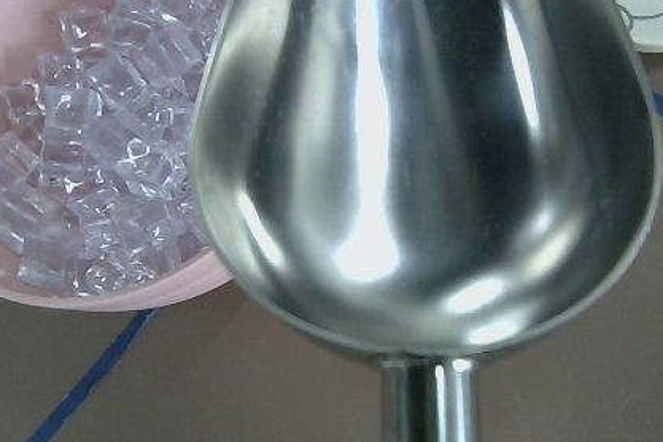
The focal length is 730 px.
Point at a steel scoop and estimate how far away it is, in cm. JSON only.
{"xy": [425, 150], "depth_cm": 17.2}
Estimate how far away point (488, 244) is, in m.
0.162
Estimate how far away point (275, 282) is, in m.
0.153
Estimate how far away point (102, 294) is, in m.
0.291
